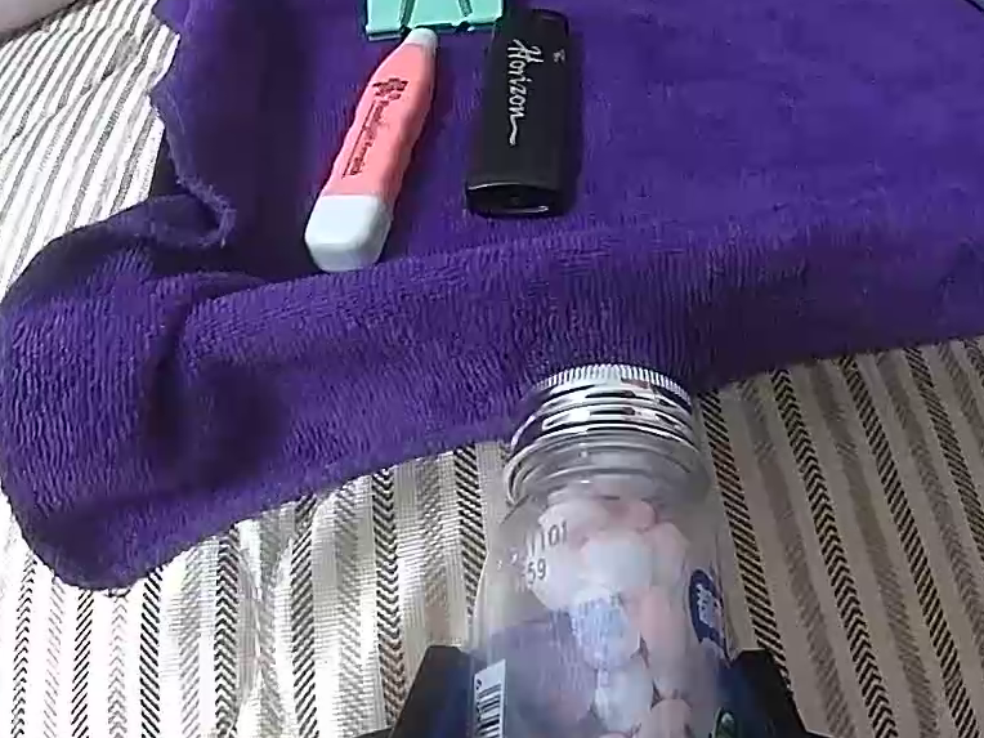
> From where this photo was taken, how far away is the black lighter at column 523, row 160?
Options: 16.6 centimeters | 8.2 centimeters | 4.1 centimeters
16.6 centimeters
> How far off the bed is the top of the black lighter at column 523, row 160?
1.7 centimeters.
